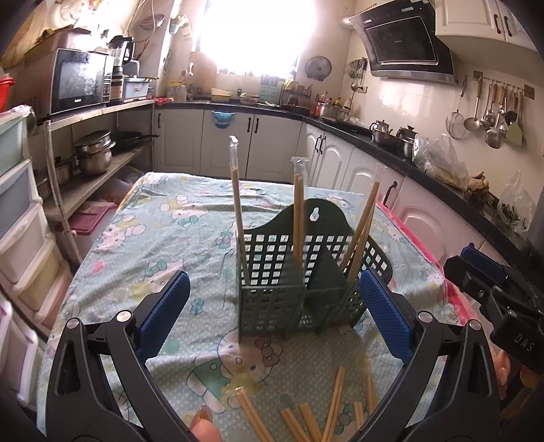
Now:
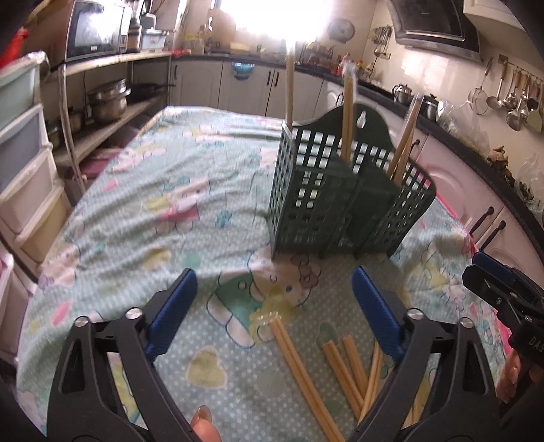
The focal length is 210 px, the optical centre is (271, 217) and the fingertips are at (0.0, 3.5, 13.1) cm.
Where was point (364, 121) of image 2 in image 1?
[318, 215]
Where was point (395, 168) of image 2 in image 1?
[354, 249]
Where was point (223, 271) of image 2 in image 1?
[197, 356]
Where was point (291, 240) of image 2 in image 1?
[254, 328]
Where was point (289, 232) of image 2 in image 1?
[250, 324]
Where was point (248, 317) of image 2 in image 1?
[220, 390]
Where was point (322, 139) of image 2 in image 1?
[276, 240]
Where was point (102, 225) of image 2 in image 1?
[95, 307]
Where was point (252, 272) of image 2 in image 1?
[220, 357]
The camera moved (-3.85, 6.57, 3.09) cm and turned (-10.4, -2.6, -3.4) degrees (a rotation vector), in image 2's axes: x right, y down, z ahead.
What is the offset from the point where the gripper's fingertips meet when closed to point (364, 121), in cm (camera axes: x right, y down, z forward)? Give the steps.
Match in image 1: (318, 215)
Lens distortion: too large to triangulate
Depth ≈ 20.2 cm
Right of the camera ≈ 10.5 cm
Down from the camera ≈ -10.7 cm
From the fingertips = (right, down, depth) - fingertips = (10.5, -10.7, 20.2) - (0.0, 3.5, 13.1) = (10.5, -14.2, 7.1) cm
If I closed now, would that point be between the fingertips? no
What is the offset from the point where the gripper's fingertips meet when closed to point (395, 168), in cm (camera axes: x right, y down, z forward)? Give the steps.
Match in image 1: (354, 249)
Lens distortion: too large to triangulate
Depth ≈ 23.0 cm
Right of the camera ≈ 15.8 cm
Down from the camera ≈ -6.3 cm
From the fingertips = (right, down, depth) - fingertips = (15.8, -6.3, 23.0) - (0.0, 3.5, 13.1) = (15.8, -9.8, 9.9) cm
If I closed now, would that point be between the fingertips? no
